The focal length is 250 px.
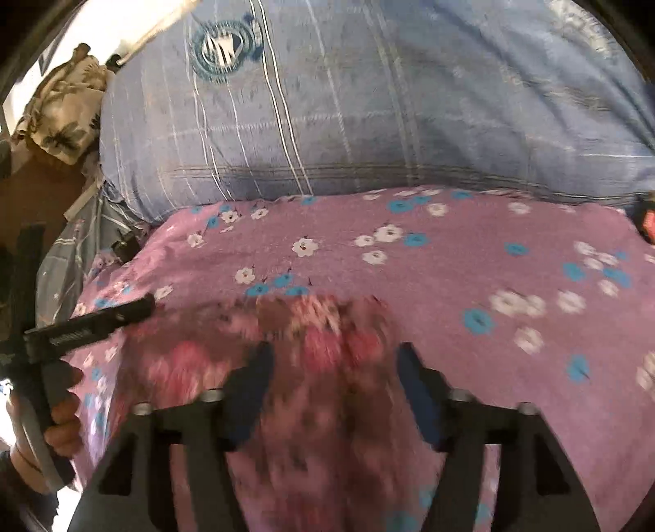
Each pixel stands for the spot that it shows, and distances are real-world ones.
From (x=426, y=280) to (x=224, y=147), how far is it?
0.341m

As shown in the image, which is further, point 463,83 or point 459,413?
point 463,83

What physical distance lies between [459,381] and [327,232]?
183 mm

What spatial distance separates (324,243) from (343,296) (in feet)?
0.219

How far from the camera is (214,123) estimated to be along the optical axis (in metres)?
0.306

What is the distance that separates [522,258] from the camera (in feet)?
0.563

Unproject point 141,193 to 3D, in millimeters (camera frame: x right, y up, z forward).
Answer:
(-411, 183, 406)

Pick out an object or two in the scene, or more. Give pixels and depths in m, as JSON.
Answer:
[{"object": "big blue striped pillow", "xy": [368, 102], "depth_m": 0.248}, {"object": "purple flowered bedsheet", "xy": [470, 262], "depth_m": 0.187}]

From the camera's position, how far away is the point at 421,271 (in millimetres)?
194

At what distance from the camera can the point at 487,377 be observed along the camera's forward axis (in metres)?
0.129

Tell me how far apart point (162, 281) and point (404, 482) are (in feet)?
1.078

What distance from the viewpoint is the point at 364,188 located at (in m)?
0.304

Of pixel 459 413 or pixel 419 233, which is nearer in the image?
pixel 459 413

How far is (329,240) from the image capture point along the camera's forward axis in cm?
24.0

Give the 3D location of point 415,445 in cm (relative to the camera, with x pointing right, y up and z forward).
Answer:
(4.9, -9.8, 11.7)

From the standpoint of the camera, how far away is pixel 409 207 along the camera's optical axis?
10.08 inches

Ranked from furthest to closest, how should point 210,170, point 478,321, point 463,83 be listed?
point 210,170, point 463,83, point 478,321

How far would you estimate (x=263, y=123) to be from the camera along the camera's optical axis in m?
0.293
